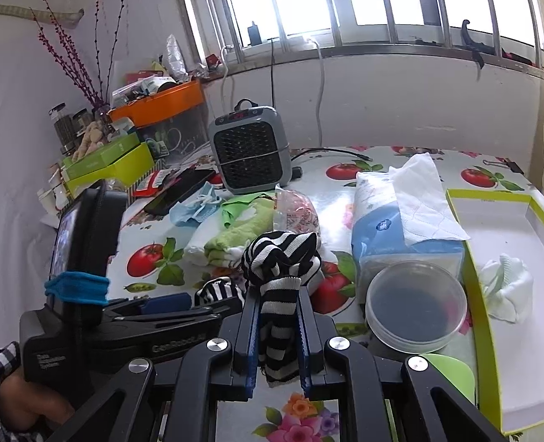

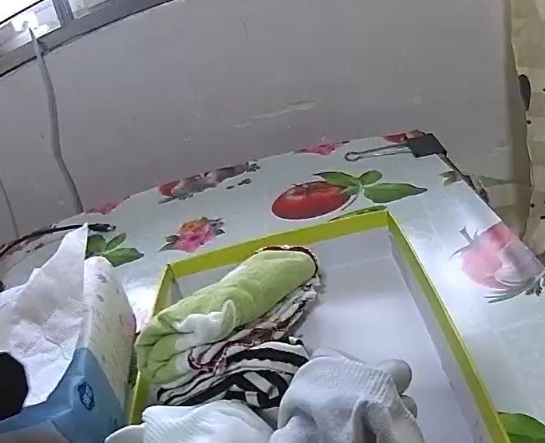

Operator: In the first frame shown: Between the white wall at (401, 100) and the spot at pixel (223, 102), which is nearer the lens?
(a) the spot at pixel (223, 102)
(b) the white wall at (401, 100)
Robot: (b) the white wall at (401, 100)
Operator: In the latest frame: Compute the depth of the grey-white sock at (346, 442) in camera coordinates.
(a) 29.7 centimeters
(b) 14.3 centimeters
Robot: (b) 14.3 centimeters
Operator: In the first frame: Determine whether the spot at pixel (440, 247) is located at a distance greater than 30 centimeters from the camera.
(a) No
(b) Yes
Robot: (a) No
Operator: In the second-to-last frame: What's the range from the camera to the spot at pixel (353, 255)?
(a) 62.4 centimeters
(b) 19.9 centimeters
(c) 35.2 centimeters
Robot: (b) 19.9 centimeters
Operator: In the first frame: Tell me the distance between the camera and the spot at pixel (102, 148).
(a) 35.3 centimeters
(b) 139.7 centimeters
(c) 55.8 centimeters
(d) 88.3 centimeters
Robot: (c) 55.8 centimeters
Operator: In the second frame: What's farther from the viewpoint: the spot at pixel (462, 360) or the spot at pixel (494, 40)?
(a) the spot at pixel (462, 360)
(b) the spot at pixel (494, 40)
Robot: (b) the spot at pixel (494, 40)
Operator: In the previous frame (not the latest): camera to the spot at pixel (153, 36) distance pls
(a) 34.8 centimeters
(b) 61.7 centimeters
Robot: (b) 61.7 centimeters
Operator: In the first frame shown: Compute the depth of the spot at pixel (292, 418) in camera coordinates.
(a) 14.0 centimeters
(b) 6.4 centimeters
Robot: (a) 14.0 centimeters
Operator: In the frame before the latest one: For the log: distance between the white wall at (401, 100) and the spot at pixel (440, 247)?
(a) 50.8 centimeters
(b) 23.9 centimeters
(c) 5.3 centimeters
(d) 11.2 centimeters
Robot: (a) 50.8 centimeters
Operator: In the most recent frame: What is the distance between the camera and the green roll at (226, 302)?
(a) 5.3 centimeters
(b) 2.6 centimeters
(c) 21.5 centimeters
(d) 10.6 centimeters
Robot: (c) 21.5 centimeters
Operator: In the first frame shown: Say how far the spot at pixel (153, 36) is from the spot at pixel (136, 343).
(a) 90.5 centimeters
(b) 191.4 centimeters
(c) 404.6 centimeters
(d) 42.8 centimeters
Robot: (a) 90.5 centimeters
